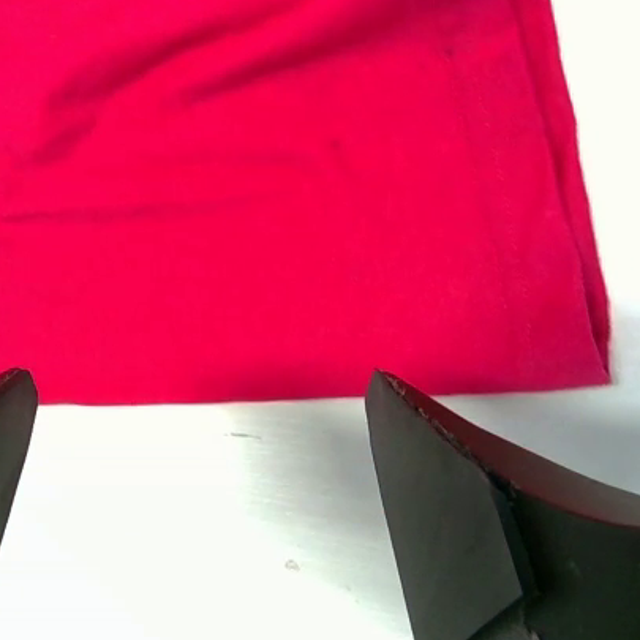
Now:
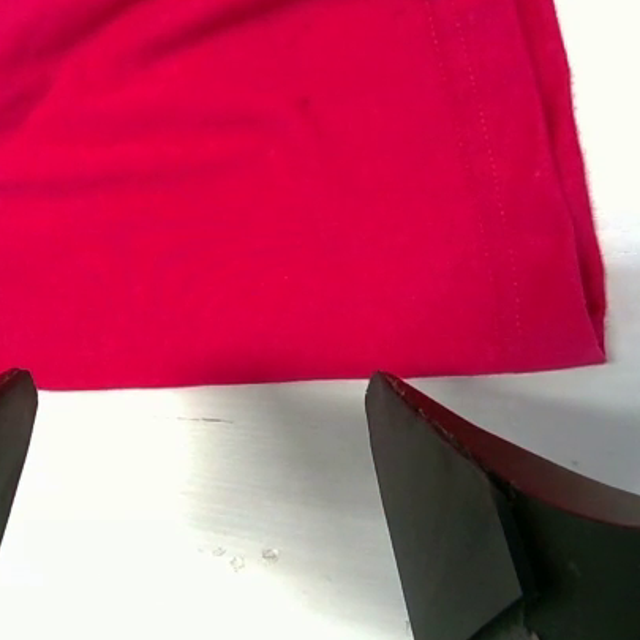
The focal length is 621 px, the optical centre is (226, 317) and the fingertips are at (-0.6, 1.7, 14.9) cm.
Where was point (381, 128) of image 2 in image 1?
[404, 169]
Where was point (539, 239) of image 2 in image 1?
[548, 270]
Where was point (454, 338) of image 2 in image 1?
[470, 359]
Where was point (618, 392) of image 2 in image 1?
[623, 412]
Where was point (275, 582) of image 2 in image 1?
[298, 591]
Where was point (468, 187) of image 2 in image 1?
[484, 223]
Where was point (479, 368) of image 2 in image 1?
[494, 388]
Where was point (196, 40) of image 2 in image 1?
[236, 85]
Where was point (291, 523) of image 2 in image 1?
[315, 536]
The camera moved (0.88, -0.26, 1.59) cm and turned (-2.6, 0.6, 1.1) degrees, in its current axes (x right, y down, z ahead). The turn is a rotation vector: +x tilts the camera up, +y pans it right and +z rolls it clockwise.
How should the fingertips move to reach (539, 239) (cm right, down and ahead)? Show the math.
Match in image 1: (548, 270)
Lens distortion: small
Without the rotation = (548, 270) rotated by (2.6, -0.6, -1.1) degrees = (540, 236)
Disparity in y = 236 - 239 = -3 px, too small to triangulate
Depth ≈ 15.8 cm
Right of the camera = (x - centre x) × depth / focal length = (539 - 226) × 15.8 / 621 = 8.0 cm
Down from the camera = (y - centre y) × depth / focal length = (239 - 317) × 15.8 / 621 = -2.0 cm
Offset = (right, down, depth) - fingertips = (8.0, -2.0, 15.8) - (-0.6, 1.7, 14.9) = (8.6, -3.7, 0.9) cm
If I closed now, would that point be between the fingertips? no
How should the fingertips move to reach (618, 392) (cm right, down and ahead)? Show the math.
Match in image 1: (623, 412)
Lens distortion: small
Without the rotation = (623, 412) rotated by (2.6, -0.6, -1.1) degrees = (613, 375)
Disparity in y = 375 - 392 = -17 px
Pixels from centre = 375 - 317 = 58 px
Depth = (focal length × move down - pixels from centre × move ahead) / disparity = (621 × (-0.26) - 58 × 1.59) / (-17) = (-161.46 - 92.22) / (-17) = -253.68 / (-17) = 14.9 cm
Right of the camera = (x - centre x) × depth / focal length = (618 - 226) × 14.9 / 621 = 9.4 cm
Down from the camera = (y - centre y) × depth / focal length = (392 - 317) × 14.9 / 621 = 1.8 cm
Offset = (right, down, depth) - fingertips = (9.4, 1.8, 14.9) - (-0.6, 1.7, 14.9) = (10.0, 0.1, 0.0) cm
If I closed now, would that point be between the fingertips? no
